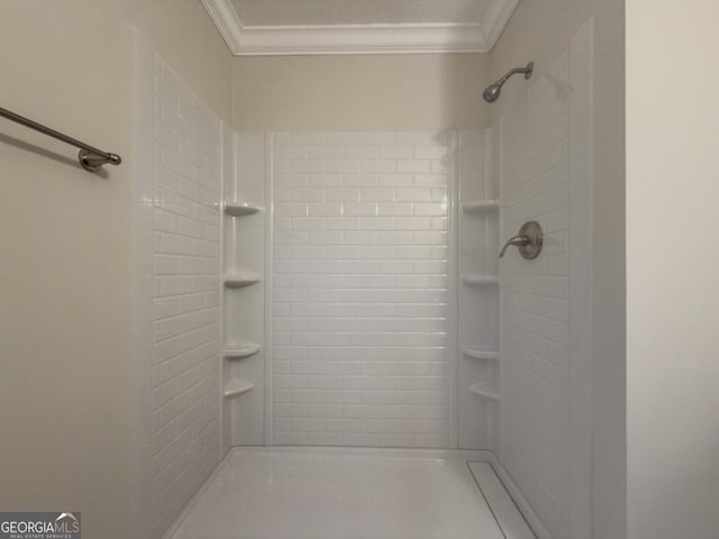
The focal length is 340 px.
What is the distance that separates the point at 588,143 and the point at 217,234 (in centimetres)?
133

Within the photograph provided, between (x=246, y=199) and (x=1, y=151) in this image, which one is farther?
(x=246, y=199)

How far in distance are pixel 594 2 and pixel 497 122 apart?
68cm

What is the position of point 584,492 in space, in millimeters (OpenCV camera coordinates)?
(573, 567, 863)

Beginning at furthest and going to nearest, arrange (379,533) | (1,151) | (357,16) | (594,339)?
(357,16)
(379,533)
(594,339)
(1,151)

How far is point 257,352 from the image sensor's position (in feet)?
5.26

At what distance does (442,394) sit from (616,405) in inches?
35.4

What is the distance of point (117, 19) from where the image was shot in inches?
33.8

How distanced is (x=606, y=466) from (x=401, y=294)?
95 cm

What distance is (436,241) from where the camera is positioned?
62.7 inches

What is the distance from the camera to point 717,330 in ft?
2.37

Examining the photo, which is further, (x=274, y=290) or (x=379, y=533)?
(x=274, y=290)

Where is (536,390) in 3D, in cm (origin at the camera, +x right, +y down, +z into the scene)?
(59, 41, 114)

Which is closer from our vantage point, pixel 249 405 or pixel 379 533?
pixel 379 533

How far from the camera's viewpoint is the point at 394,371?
5.25 feet

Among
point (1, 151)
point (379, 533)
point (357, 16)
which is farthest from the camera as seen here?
point (357, 16)

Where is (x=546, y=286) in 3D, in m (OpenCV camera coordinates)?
(0.59, 0.05, 1.07)

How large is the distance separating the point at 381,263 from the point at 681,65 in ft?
3.70

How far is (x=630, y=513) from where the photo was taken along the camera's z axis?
0.72 meters

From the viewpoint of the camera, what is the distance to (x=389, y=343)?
5.25ft

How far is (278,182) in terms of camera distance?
5.30 feet

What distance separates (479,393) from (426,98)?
4.52 ft

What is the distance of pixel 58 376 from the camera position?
2.32ft
